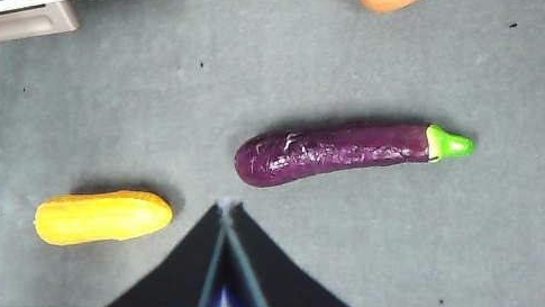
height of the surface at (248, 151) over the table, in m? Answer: 0.04 metres
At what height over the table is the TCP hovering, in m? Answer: 0.27 metres
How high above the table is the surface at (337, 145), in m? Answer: 0.04 metres
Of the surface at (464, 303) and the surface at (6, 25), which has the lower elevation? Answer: the surface at (464, 303)
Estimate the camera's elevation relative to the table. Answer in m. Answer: 0.40 metres
